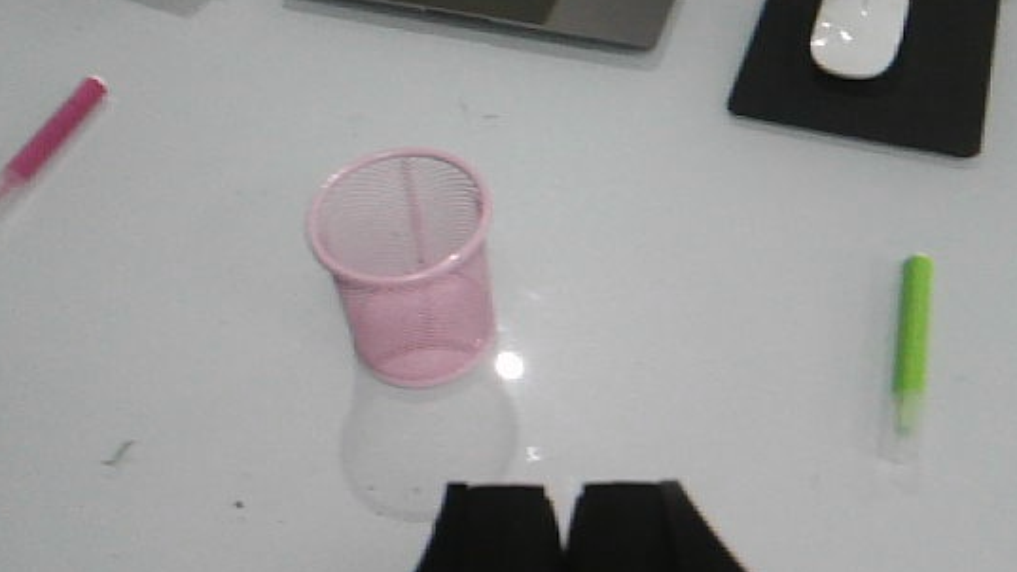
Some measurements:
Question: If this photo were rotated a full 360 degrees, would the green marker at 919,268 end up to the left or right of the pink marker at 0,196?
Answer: right

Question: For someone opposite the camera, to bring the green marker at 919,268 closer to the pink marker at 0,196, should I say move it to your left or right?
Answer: right

